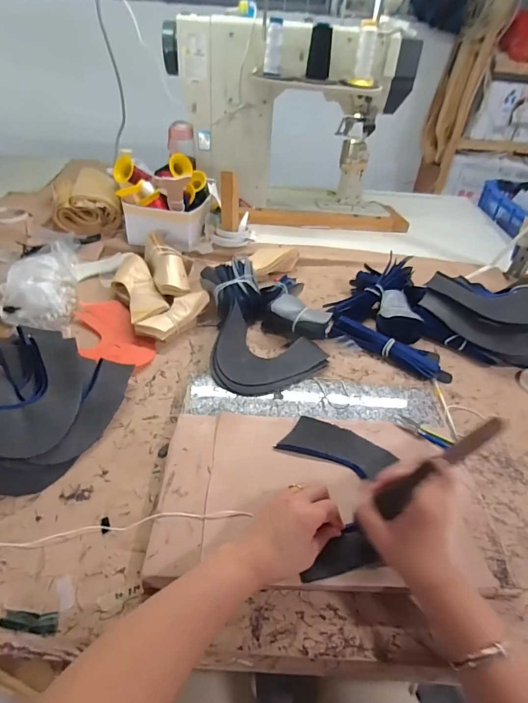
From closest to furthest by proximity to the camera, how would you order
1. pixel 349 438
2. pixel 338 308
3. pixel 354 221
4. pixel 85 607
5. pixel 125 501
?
pixel 85 607
pixel 125 501
pixel 349 438
pixel 338 308
pixel 354 221

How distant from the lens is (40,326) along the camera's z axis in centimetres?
66.9

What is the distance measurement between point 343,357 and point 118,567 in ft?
1.533

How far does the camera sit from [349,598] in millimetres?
407

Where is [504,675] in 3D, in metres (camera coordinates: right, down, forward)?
(0.199, 0.268, 0.316)

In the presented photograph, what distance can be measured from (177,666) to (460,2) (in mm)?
2494

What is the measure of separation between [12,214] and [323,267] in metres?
0.778

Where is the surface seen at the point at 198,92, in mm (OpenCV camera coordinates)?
(-163, -639, 940)

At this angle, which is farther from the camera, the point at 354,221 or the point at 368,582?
the point at 354,221

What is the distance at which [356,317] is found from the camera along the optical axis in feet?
2.517

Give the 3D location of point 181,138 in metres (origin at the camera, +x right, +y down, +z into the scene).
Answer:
(-0.218, -0.566, 1.013)

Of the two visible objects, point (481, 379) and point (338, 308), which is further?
point (338, 308)

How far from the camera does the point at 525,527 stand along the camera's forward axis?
478mm

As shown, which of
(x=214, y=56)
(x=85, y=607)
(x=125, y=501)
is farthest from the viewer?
(x=214, y=56)

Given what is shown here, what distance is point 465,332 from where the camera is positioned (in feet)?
2.292

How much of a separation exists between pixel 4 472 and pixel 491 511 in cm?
60.9

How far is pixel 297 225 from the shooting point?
41.95 inches

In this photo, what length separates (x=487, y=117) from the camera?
1892mm

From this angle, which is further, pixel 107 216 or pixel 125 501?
pixel 107 216

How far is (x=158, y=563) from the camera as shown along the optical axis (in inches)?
15.75

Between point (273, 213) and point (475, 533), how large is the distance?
88.6 cm

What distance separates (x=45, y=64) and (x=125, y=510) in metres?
2.418

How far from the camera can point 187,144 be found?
3.356 feet
